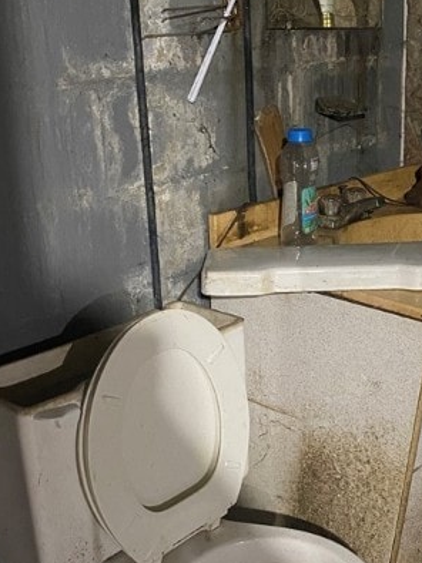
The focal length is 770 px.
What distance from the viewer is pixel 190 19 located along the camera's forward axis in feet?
5.27

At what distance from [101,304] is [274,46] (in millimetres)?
734

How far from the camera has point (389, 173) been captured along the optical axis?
82.8 inches

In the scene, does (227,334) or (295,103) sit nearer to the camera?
(227,334)

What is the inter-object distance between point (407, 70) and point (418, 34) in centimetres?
10

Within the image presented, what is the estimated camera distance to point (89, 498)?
1.28m

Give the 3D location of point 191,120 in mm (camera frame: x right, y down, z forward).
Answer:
(-40, -347, 1664)

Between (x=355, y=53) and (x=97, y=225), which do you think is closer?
(x=97, y=225)

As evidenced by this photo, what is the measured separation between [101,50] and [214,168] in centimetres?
39

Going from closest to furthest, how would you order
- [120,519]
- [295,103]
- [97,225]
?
[120,519]
[97,225]
[295,103]

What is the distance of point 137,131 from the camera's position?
1.57 m

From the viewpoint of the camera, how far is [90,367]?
5.07 ft

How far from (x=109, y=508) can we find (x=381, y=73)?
1.40 meters

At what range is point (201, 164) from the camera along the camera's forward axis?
1.71 m

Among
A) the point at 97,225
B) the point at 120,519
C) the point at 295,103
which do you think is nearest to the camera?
the point at 120,519

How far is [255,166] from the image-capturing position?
1826 mm

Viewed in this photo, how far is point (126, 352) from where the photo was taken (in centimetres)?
126

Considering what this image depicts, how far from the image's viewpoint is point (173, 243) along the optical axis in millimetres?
1703

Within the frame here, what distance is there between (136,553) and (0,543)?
266 mm

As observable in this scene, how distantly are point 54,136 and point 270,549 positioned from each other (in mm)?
866

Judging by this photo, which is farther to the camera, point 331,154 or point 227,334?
point 331,154

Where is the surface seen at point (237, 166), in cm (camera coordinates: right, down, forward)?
(6, -27, 179)

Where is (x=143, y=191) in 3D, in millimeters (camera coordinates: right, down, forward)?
(-138, -186, 1609)
